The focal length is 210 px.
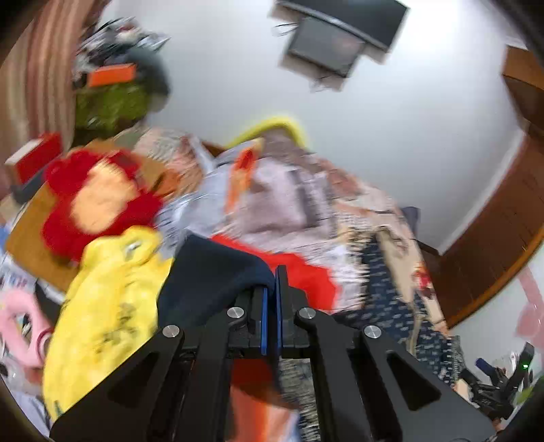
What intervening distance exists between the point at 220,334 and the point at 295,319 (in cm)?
3.0

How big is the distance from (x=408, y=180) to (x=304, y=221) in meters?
1.391

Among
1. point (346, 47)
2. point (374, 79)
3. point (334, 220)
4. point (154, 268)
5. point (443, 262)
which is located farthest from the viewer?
point (443, 262)

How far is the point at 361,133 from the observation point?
124.2 cm

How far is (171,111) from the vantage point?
1222mm

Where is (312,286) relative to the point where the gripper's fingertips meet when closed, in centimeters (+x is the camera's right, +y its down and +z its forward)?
(6.8, 7.9, 20.8)

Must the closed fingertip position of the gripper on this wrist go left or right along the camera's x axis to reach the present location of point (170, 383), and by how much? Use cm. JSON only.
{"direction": "left", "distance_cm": 3.2}

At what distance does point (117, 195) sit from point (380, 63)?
1.470 m

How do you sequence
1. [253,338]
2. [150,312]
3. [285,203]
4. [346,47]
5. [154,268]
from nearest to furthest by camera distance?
[253,338], [150,312], [154,268], [285,203], [346,47]

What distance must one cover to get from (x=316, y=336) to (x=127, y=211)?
41.3 cm

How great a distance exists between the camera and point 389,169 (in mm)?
1376

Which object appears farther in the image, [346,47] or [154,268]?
[346,47]

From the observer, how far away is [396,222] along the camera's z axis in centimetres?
65.4

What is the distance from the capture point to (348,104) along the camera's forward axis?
113.1 cm

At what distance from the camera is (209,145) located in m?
0.796

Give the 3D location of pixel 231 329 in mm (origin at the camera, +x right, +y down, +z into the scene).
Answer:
(-16, 43, 72)

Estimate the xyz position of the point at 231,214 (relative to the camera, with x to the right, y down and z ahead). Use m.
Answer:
(-0.090, -0.013, 0.452)

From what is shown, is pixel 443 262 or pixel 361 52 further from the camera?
pixel 443 262

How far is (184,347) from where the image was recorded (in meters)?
0.062

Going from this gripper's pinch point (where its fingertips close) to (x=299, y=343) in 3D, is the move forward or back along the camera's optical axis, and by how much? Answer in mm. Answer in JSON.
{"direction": "back", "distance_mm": 64}

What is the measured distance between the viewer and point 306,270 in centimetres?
36.7

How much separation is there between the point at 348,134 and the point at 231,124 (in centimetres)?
79.1

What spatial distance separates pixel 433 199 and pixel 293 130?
54.98 inches

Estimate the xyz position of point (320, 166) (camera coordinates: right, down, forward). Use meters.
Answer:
(0.156, -0.173, 0.646)

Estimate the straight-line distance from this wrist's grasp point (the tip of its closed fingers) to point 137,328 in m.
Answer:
0.207

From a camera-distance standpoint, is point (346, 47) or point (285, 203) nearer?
point (285, 203)

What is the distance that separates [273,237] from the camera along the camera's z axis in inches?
19.28
